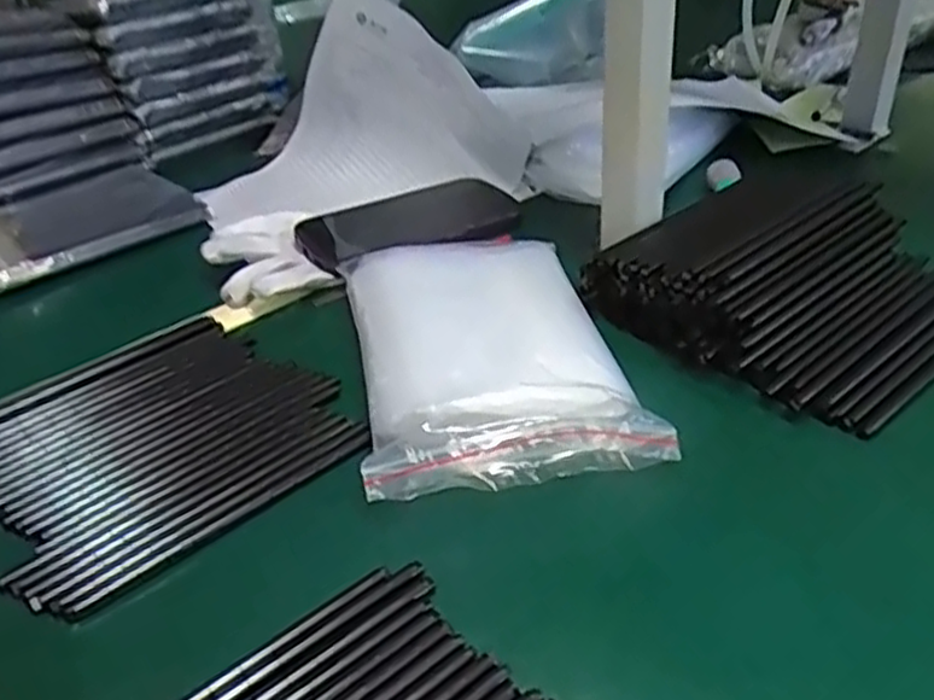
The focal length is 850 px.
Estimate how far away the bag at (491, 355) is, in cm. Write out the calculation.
Endpoints: (366, 457), (681, 457)
Actual size ≈ 18.3 cm
Size in pixels = 681 − 366 = 315 px
Depth = focal length × actual size ÷ size in pixels = 850 × 18.3 ÷ 315 = 49.4 cm
